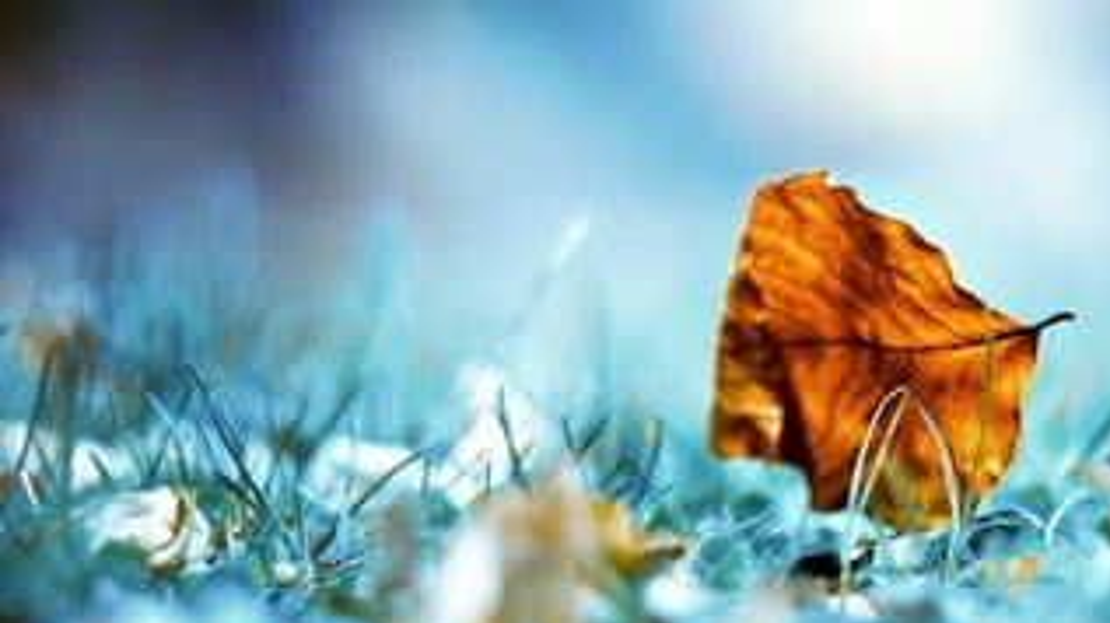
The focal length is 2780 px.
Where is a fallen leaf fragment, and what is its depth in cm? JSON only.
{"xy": [859, 351], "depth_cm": 42.3}
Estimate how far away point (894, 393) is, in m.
0.417
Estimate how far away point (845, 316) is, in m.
0.420
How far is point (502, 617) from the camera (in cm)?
33.6
